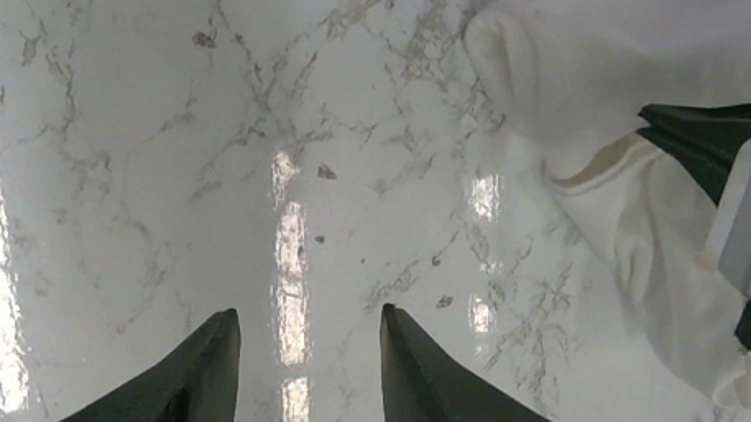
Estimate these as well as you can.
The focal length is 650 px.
* **fingertip distance (the cloth @ (x=704, y=12)):** 14.0 in.
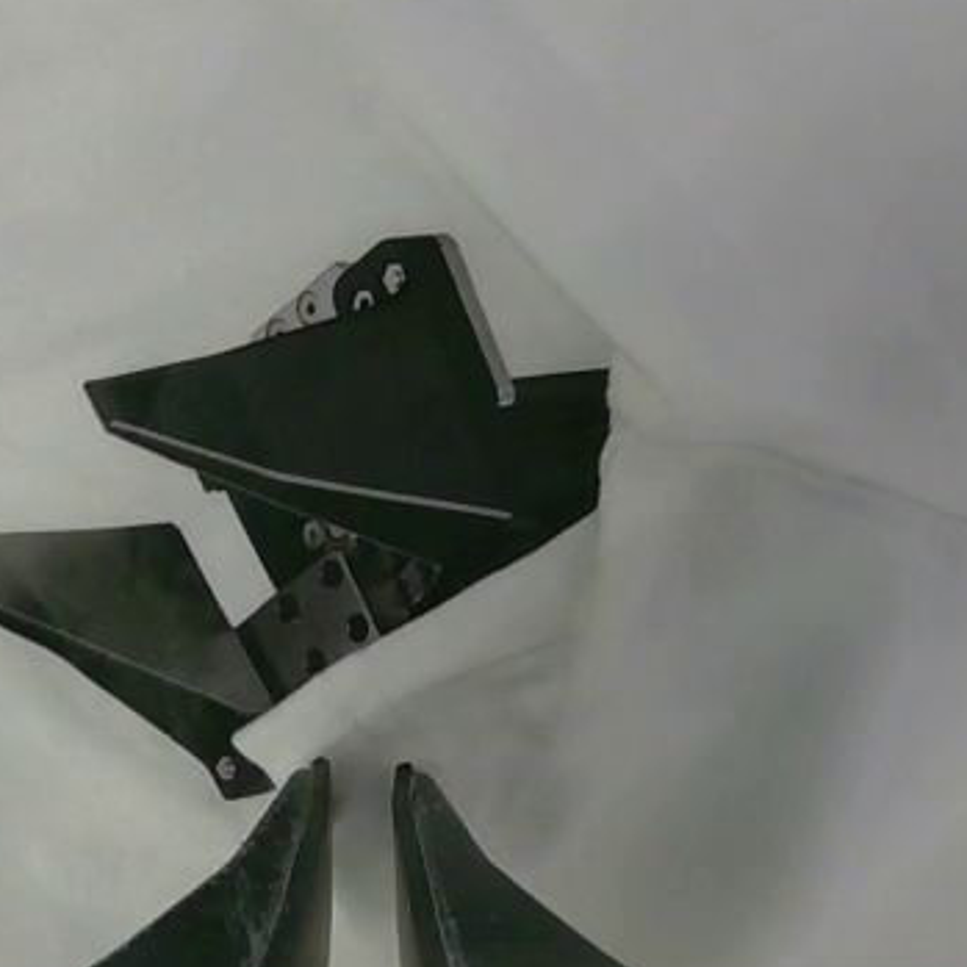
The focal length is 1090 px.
* **fingertip distance (the white cloth @ (x=882, y=688)):** 3.1 in.
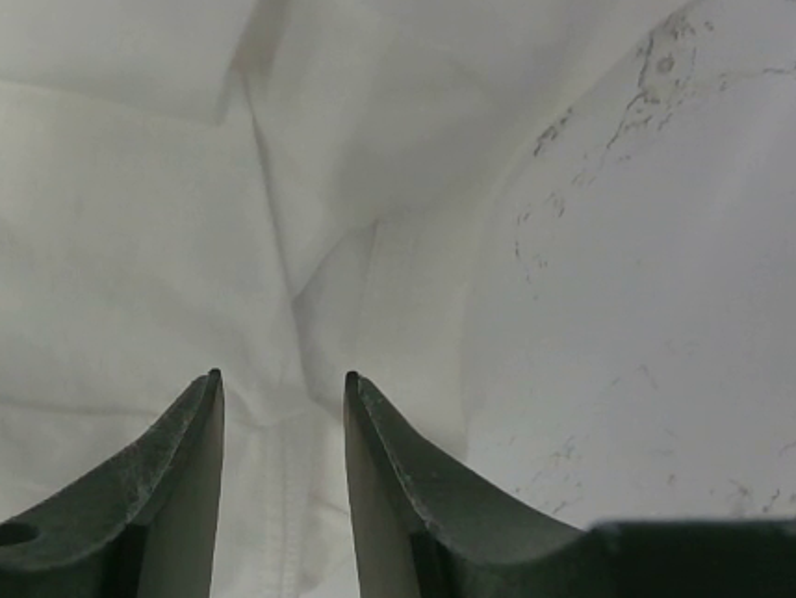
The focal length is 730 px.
* **fingertip distance (the white cloth @ (x=54, y=110)):** 3.4 in.
